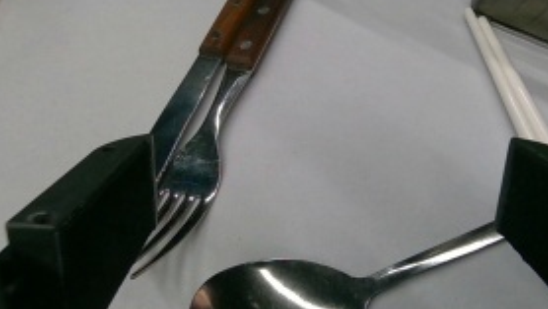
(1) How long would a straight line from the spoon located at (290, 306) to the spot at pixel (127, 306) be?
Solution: They're about 0.055 m apart.
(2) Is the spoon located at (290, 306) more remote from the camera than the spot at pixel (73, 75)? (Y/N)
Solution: N
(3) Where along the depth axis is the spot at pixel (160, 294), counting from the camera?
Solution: Depth: 0.142 m.
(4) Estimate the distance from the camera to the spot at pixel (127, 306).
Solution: I'd say 0.141 m.
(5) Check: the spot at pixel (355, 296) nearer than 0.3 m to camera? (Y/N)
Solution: Y
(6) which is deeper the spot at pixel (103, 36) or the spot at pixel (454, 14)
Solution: The spot at pixel (103, 36), by depth.
